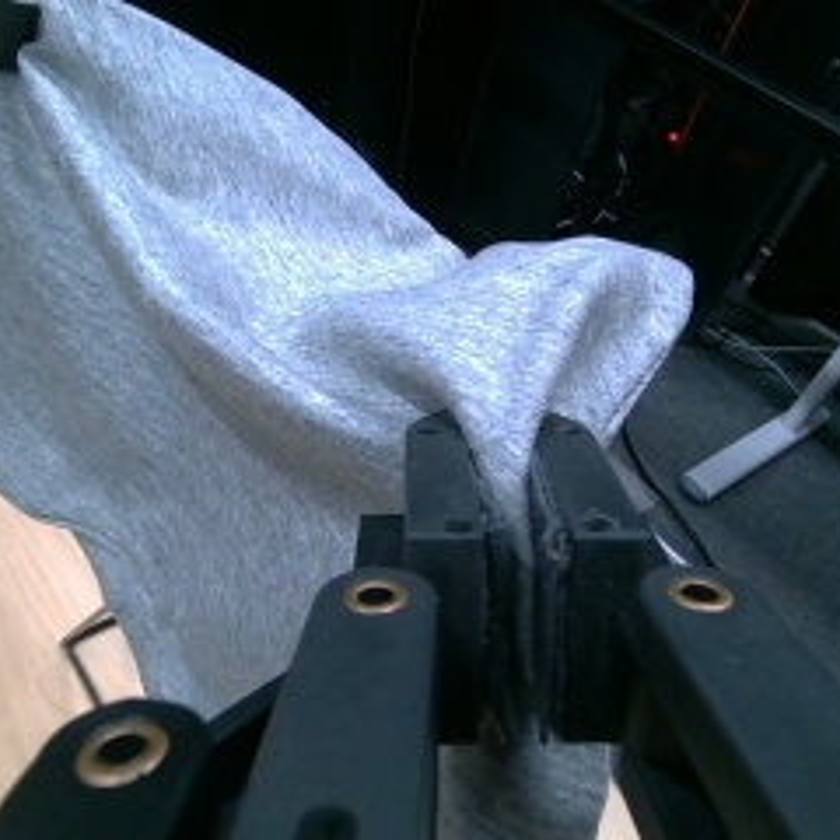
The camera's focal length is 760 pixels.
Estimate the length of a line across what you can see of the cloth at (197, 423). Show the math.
True size ~ 13.6 cm
Endpoints: (112, 607), (332, 137)
Size in the image = sqrt((332 - 112)**2 + (607 - 137)**2) = 519 px
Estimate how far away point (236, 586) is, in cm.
17.8
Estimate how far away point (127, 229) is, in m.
0.173
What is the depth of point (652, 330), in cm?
14.6
